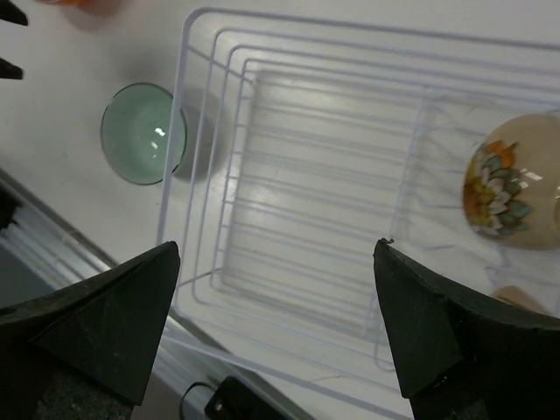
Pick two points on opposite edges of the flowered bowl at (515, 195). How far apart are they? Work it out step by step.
Actual size ≈ 10.0 cm
Opposite edges: (510, 120), (510, 246)
Size in the image = 246 - 120 = 126 px
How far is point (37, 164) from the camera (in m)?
0.503
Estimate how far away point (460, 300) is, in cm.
8.6
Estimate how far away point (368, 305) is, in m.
0.395
